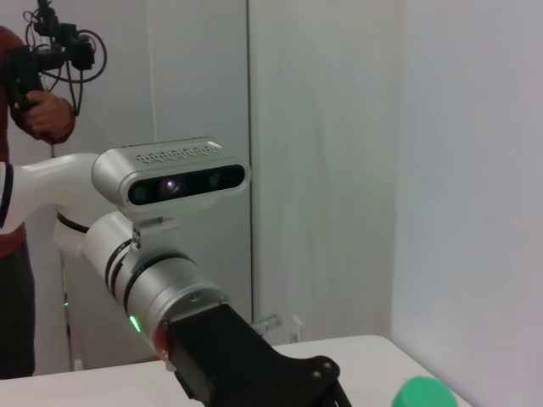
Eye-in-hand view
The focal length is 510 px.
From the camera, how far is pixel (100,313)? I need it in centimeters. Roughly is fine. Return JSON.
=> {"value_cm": 228}
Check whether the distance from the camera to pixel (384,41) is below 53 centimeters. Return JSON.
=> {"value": false}
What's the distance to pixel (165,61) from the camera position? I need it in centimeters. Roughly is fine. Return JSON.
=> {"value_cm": 211}
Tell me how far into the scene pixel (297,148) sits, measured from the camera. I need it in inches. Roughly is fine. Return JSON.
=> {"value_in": 68}
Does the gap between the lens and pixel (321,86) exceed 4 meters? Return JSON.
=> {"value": false}
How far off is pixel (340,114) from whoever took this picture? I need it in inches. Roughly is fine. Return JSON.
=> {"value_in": 56}
